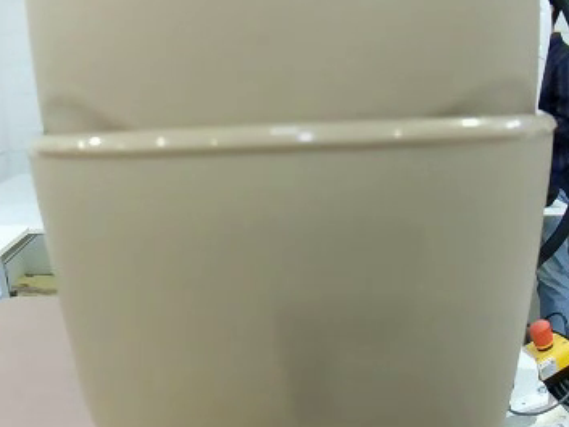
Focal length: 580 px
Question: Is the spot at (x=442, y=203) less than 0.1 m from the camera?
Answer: yes

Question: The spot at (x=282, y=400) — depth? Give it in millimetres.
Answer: 67

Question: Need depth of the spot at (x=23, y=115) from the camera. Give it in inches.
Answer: 126.0

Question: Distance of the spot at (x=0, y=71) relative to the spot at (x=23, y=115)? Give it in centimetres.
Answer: 30.1

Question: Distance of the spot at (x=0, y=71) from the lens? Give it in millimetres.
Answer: 3100

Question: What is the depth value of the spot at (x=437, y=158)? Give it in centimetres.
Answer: 6.1

